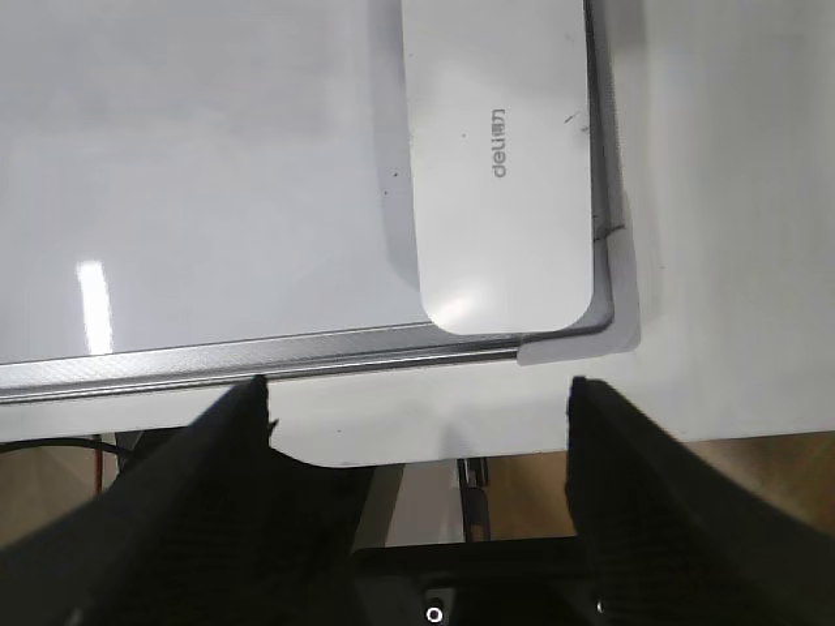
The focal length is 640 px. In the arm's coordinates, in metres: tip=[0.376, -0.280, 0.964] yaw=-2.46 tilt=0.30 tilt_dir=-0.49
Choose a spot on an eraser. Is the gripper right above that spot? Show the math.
Eraser: at (502, 171)
Where the gripper would land: (444, 312)
Offset right in the image ≈ 0.020 m
Offset up in the image ≈ 0.050 m
Image right, in the arm's axes = (cos(yaw), sin(yaw)) = (cos(-2.46), sin(-2.46)) = (-0.777, -0.630)
Image up, in the arm's axes = (-sin(yaw), cos(yaw)) = (0.630, -0.777)
Move = offset right · image right + offset up · image up = 0.020 · (-0.777, -0.630) + 0.050 · (0.630, -0.777) = (0.016, -0.051) m
Target = tip + move = (0.376, -0.280) + (0.016, -0.051) = (0.392, -0.331) m
Length of the move = √(0.016² + (-0.051)²) = 0.053 m
Lined up (within 0.02 m)? 0.053 ≥ 0.02, so no
